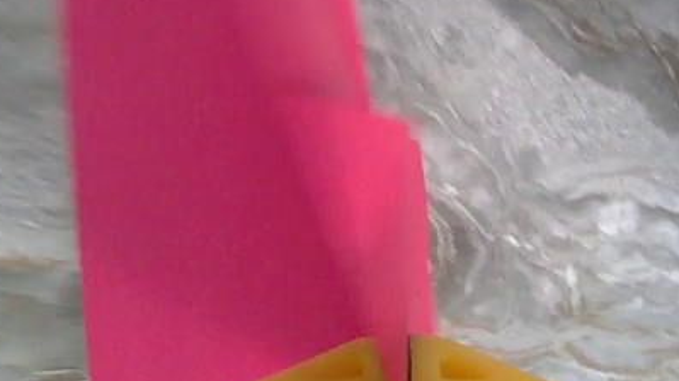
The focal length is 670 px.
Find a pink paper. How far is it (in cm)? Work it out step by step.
Position in the image: (252, 210)
Edge pixels: (70, 102), (364, 78)
Size in the image = sqrt((364 - 70)^2 + (102 - 78)^2) = 295 px
Real size: about 10.5 cm
Depth = focal length * real size / size in the image = 670 * 10.5 / 295 = 23.8 cm
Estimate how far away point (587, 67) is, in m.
0.31
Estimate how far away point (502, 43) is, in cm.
29.1
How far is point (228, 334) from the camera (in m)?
0.22
